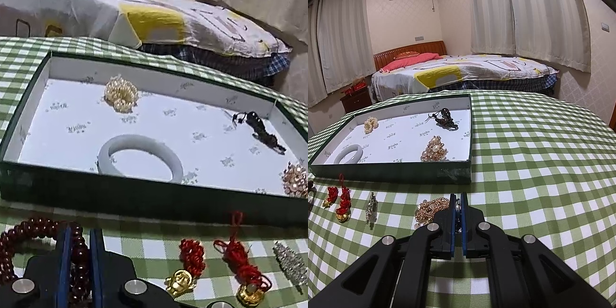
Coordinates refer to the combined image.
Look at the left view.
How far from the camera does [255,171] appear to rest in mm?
279

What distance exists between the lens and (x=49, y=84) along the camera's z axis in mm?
300

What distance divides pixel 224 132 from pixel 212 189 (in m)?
0.164

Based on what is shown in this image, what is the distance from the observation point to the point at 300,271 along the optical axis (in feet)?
0.589

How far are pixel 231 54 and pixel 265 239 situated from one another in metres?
0.906

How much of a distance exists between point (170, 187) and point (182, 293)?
6.5 cm

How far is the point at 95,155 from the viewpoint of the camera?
22.3 centimetres

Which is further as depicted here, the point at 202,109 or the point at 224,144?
the point at 202,109

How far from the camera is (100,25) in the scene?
22.21 inches

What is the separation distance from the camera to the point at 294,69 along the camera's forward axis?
5.254ft

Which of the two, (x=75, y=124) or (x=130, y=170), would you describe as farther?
(x=75, y=124)

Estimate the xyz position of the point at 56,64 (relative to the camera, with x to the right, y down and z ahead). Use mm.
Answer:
(-114, -110, 310)

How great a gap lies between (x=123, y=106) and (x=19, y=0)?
73.9cm

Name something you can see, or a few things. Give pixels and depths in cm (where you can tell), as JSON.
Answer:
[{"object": "green tray", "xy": [171, 205], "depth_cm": 18.2}, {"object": "white bangle", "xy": [141, 158]}, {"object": "dark red bead bracelet", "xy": [9, 250]}, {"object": "pearl bracelet", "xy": [121, 93]}]

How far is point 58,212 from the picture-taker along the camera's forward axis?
0.169 metres

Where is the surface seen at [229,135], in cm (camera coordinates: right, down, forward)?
(9.0, -2.1, 32.1)

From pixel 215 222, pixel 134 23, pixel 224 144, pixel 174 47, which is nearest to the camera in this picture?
pixel 215 222

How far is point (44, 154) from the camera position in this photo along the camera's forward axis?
206 millimetres
